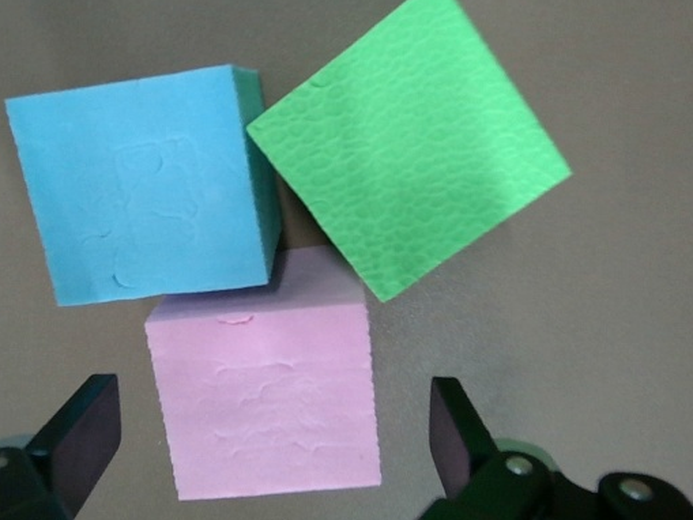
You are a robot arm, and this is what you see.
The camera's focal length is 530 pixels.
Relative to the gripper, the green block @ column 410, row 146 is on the right.
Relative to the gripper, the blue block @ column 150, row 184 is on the left.
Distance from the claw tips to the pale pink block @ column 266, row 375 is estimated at 19 millimeters.
